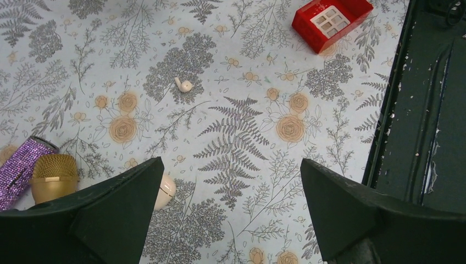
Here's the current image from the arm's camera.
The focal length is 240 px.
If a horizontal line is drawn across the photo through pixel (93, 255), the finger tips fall above it.
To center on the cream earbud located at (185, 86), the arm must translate left.
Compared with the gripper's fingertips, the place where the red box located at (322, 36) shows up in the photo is higher.
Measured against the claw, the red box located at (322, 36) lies right.
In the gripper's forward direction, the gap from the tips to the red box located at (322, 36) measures 23.7 centimetres.
